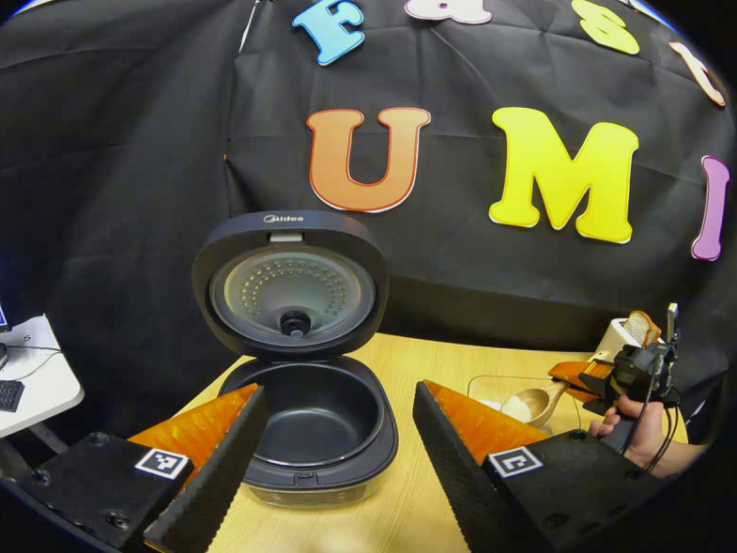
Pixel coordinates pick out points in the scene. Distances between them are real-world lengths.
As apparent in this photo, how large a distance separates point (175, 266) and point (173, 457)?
84.9 centimetres

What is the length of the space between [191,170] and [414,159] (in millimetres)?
614

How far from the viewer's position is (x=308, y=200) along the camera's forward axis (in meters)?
0.72

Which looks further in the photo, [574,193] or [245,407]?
[574,193]

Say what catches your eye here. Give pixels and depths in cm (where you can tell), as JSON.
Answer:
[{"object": "clear glass rice container", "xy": [488, 391]}, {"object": "pale wooden table", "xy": [394, 526]}, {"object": "black round rice cooker", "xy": [310, 418], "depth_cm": 40.9}, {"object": "light wooden spoon", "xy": [533, 404]}]

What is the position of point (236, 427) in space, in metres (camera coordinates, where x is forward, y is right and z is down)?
(0.095, -0.050, 0.068)

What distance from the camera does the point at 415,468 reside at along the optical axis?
1.102 ft

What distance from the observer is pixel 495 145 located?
500mm

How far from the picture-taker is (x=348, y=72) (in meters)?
0.59

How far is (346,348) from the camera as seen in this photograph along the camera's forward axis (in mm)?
400

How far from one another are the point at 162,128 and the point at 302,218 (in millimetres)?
717

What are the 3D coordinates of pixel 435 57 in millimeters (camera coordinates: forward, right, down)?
(485, 165, -555)

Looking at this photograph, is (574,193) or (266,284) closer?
(266,284)

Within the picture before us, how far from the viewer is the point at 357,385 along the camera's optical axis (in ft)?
1.24

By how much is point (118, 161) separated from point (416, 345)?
95.1cm

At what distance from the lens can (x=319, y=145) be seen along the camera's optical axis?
0.68 meters

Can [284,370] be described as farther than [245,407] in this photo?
Yes

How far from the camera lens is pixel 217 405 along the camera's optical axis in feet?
0.36
